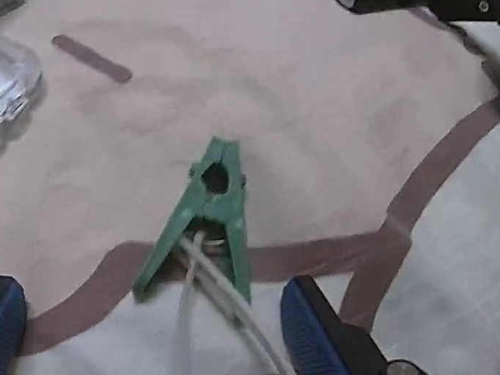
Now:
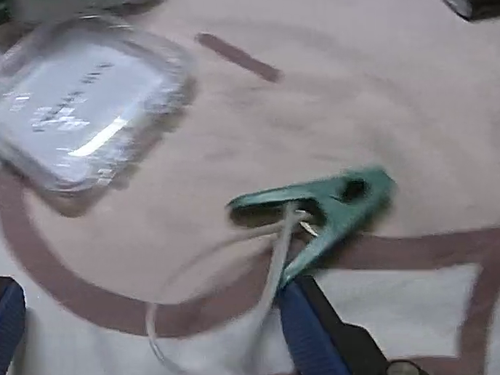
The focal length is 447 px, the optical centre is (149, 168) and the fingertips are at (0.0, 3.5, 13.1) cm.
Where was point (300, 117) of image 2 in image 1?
[150, 120]
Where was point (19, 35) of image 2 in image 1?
out of view
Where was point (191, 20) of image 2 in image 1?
[49, 22]
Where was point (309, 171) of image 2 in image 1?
[158, 177]
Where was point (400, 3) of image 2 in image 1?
out of view
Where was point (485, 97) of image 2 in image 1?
[367, 93]
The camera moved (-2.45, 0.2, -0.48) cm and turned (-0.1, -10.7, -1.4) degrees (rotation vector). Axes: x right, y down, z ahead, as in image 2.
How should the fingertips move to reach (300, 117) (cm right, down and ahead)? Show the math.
Match in image 1: (150, 120)
Lens distortion: too large to triangulate
Depth ≈ 14.8 cm
Right of the camera ≈ 5.2 cm
Down from the camera ≈ -1.8 cm
Offset = (right, down, depth) - fingertips = (5.2, -1.8, 14.8) - (0.0, 3.5, 13.1) = (5.2, -5.3, 1.7) cm
Between the fingers? no
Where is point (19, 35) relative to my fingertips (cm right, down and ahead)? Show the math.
Match in image 1: out of view, so can't triangulate
Depth ≈ 20.0 cm
Right of the camera ≈ -6.2 cm
Down from the camera ≈ -6.3 cm
Offset = (right, down, depth) - fingertips = (-6.2, -6.3, 20.0) - (0.0, 3.5, 13.1) = (-6.2, -9.8, 6.9) cm
Between the fingers? no
